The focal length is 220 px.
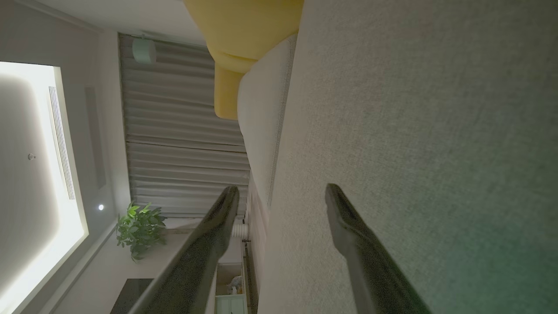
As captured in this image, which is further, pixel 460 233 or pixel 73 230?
pixel 73 230

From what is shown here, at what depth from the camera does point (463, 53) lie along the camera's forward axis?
0.315ft

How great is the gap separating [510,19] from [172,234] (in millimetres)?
3973

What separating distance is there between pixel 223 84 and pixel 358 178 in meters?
2.857

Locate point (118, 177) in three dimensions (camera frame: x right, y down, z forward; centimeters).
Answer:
(-271.7, 5.2, 359.2)

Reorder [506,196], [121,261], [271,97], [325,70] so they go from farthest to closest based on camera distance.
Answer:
[121,261] → [271,97] → [325,70] → [506,196]

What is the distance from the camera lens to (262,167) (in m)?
0.720

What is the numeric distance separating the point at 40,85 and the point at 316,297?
322.1 cm

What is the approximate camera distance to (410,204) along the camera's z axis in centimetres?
12.1

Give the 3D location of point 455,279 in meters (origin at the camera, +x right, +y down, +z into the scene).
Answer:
(0.083, 0.050, 0.098)

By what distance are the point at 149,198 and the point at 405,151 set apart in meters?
4.482

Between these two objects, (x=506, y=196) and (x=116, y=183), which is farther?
(x=116, y=183)

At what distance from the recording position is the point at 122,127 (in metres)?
3.320

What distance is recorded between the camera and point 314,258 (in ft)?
0.694

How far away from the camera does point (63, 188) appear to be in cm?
241.9

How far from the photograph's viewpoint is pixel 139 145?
3.526 meters

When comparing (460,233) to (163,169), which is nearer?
(460,233)

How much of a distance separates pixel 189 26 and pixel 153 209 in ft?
8.623

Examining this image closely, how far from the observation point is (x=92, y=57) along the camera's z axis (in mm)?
2803

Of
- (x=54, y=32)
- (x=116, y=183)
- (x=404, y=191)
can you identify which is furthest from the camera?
(x=116, y=183)

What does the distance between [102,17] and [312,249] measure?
3196mm

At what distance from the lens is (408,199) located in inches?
4.80

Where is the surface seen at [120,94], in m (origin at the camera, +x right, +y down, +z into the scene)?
(-2.369, -1.193, 3.148)
